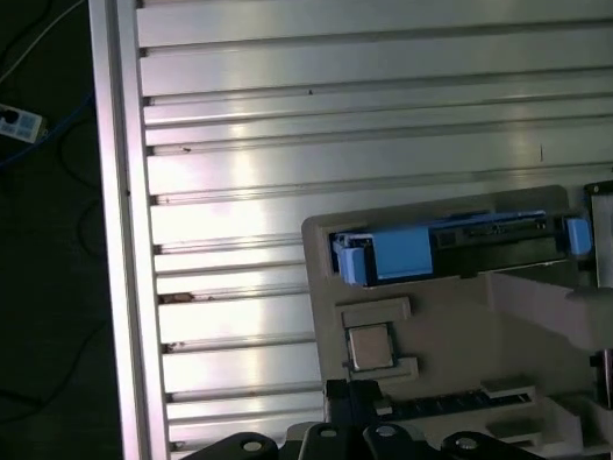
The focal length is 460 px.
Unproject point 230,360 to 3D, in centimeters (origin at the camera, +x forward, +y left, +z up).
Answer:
(37.5, 6.1, -10.5)

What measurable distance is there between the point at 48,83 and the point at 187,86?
104.2cm

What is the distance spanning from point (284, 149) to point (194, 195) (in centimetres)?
8.2

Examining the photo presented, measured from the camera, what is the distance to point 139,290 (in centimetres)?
37.5

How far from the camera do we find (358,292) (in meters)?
0.36

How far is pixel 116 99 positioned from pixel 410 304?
286 millimetres

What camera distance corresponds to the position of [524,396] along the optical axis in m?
0.34

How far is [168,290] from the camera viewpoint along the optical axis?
375mm

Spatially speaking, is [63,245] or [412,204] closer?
[412,204]

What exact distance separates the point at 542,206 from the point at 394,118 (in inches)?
5.49

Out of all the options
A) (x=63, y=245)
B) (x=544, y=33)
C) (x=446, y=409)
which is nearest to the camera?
(x=446, y=409)

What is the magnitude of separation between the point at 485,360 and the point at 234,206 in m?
0.24

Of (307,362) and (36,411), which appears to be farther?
(36,411)

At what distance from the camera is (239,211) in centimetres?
37.4

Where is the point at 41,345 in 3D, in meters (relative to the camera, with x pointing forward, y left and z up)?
(1.201, 0.682, -0.296)

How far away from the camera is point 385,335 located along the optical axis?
358 mm

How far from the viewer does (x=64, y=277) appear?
1.20m

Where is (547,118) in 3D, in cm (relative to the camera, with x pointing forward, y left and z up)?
(37.3, -19.9, 9.2)

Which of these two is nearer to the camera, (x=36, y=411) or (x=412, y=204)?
(x=412, y=204)

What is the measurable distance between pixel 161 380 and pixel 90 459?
1.06 m

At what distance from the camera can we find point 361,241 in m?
0.23

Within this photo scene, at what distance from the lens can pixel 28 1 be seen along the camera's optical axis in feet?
3.95

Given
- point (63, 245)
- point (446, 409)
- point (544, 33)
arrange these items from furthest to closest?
1. point (63, 245)
2. point (544, 33)
3. point (446, 409)
